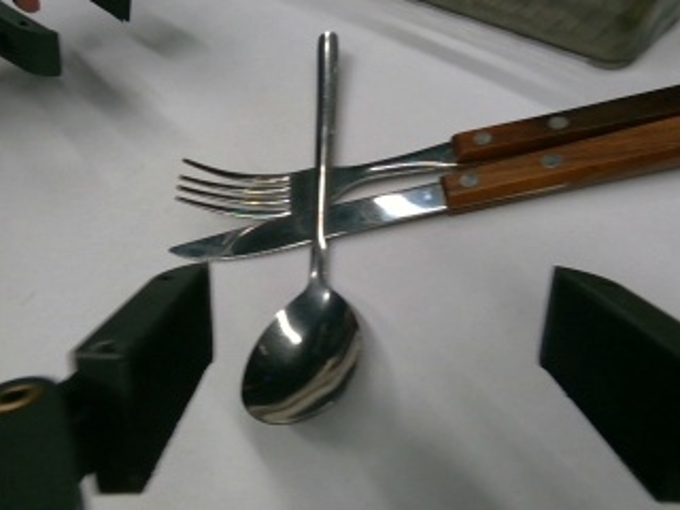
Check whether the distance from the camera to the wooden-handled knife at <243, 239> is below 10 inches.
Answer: yep
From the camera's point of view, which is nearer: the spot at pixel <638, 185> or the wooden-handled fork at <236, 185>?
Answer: the spot at pixel <638, 185>
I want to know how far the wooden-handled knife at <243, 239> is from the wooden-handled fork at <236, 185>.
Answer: 1.2 inches
